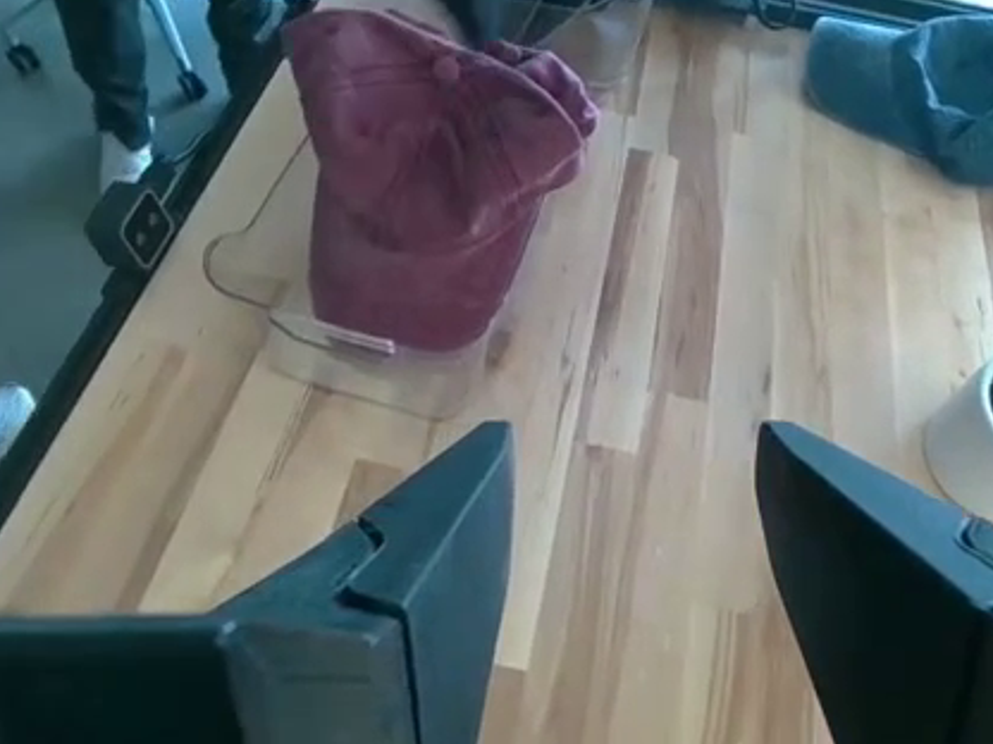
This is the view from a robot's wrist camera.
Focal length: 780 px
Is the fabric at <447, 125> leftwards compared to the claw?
Yep.
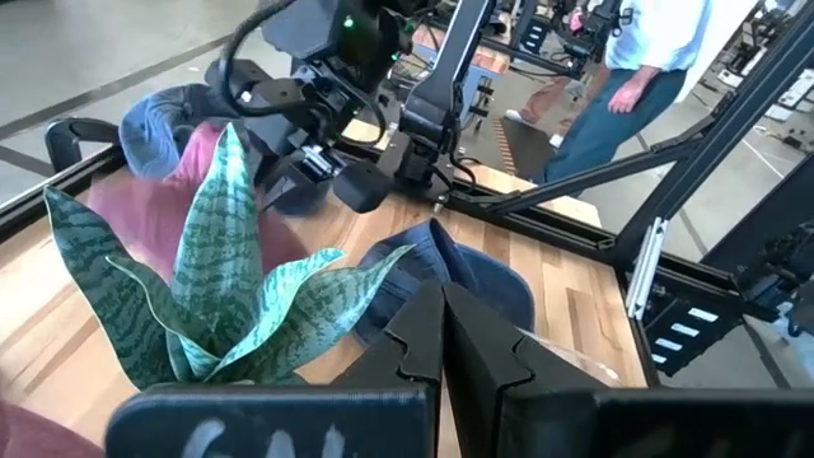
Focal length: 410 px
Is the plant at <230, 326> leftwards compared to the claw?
Yep.
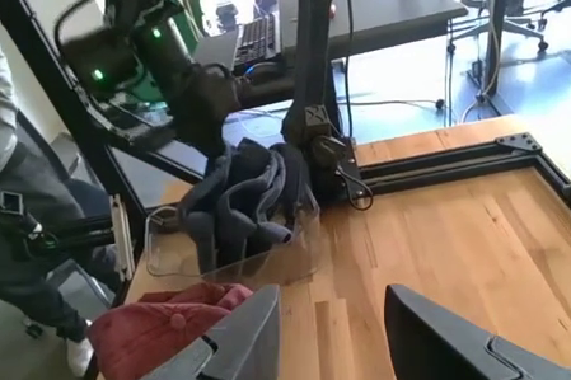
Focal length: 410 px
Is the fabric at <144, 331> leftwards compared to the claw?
Yep.
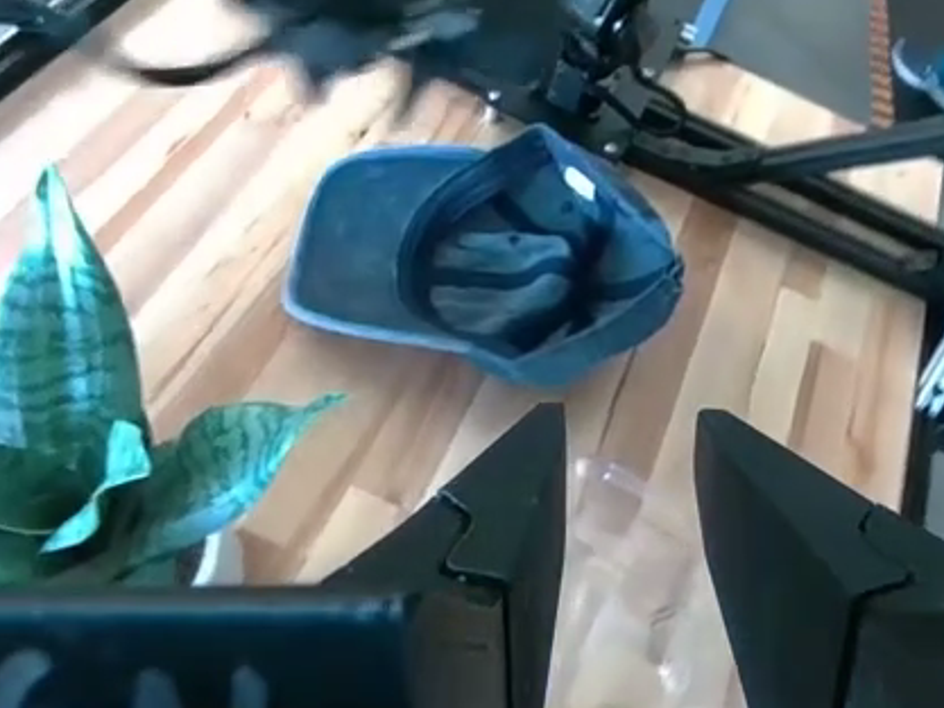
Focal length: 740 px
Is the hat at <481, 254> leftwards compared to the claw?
Yep.
